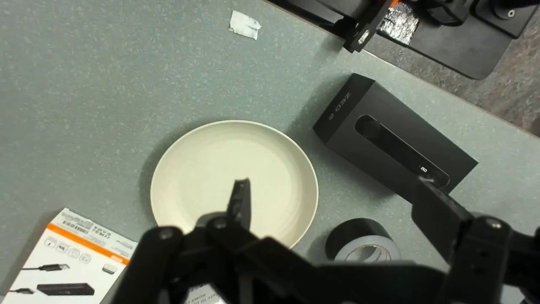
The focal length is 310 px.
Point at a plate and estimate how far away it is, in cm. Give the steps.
Location: (210, 169)
Endpoints: (155, 168), (318, 191)
Size in the image = √((318 - 155)² + (191 - 168)²) = 165 px
Real size ≈ 24.4 cm
Depth = focal length · real size / size in the image = 310 · 24.4 / 165 = 45.8 cm
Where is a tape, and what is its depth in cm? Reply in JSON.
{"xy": [354, 234], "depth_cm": 50.4}
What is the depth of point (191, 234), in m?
0.117
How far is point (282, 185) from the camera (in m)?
0.503
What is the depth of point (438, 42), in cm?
42.9
